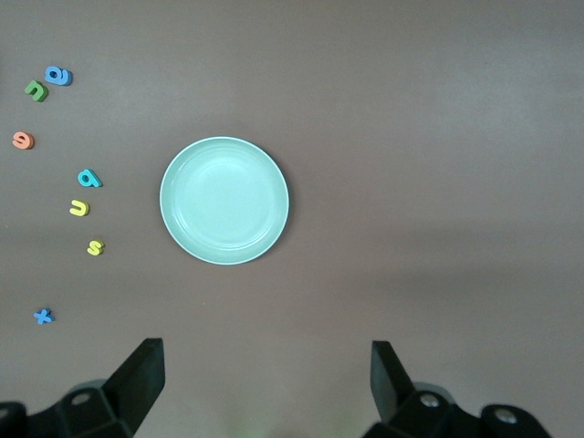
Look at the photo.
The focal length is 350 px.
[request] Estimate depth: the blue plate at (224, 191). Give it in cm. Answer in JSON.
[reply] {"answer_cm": 55.9}
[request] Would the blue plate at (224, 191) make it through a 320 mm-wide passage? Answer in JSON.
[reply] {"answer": true}
